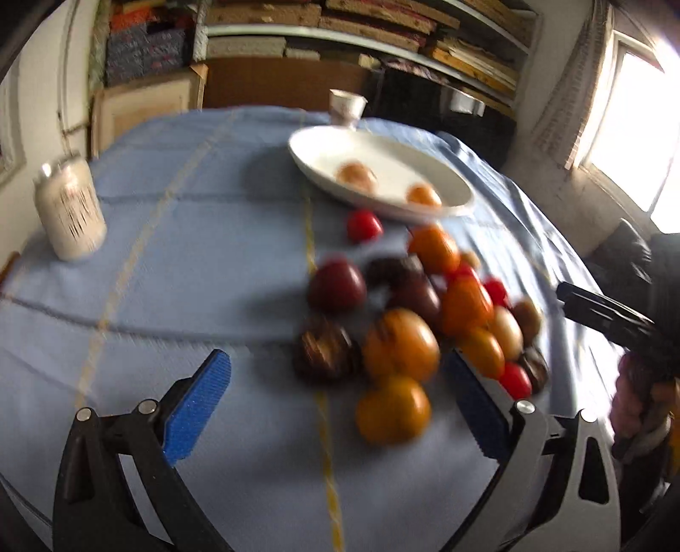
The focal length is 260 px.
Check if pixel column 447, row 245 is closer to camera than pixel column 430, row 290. no
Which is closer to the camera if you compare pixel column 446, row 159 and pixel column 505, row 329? pixel column 505, row 329
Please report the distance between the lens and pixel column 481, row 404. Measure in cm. 7.2 cm
